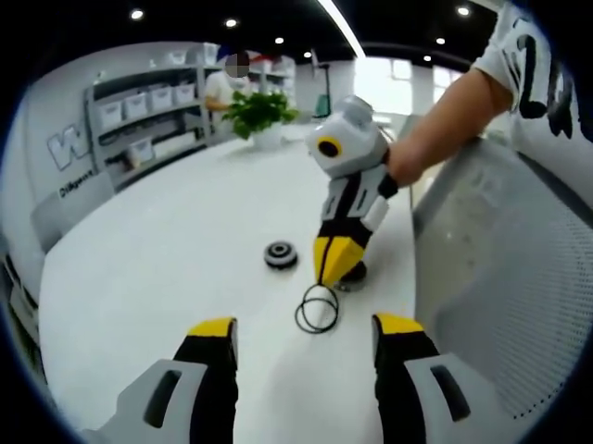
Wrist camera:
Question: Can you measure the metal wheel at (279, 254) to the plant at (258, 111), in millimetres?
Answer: approx. 746 millimetres

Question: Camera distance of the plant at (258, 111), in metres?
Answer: approx. 0.735 metres

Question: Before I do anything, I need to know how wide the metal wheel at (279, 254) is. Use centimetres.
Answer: approx. 4.0 centimetres

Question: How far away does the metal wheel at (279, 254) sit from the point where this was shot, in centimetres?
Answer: approx. 24.0 centimetres

